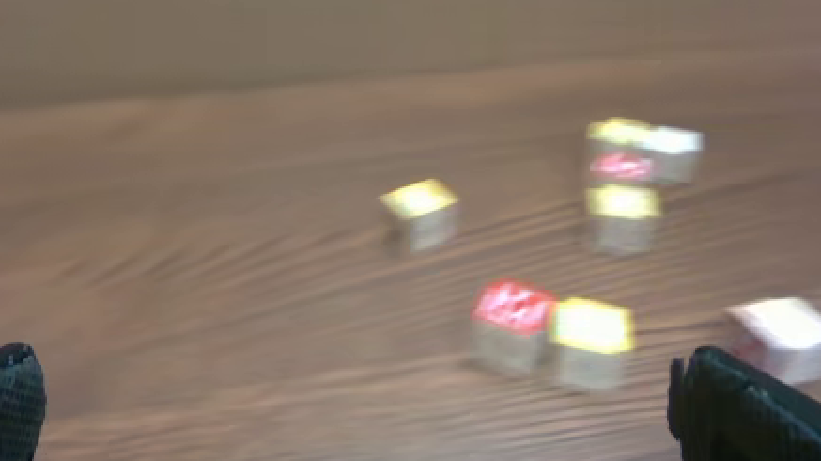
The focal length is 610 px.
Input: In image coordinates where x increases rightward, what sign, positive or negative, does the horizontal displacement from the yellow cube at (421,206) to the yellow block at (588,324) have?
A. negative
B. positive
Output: B
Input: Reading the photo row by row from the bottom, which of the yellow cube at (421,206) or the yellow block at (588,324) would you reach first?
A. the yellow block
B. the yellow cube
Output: A
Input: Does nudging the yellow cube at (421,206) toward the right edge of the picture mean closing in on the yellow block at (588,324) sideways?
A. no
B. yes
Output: B
